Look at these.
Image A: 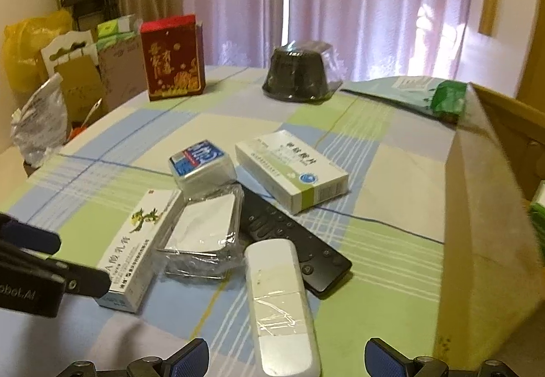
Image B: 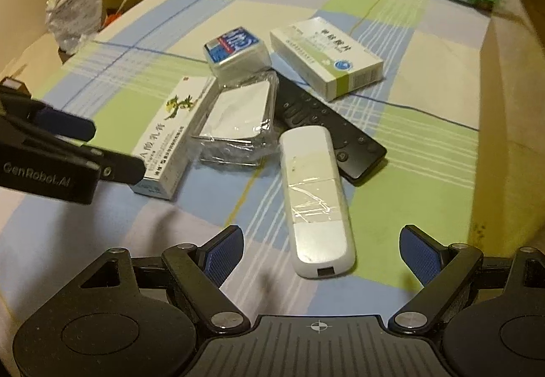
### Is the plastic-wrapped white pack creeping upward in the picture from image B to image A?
No

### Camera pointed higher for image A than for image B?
Yes

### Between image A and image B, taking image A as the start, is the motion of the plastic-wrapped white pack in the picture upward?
Yes

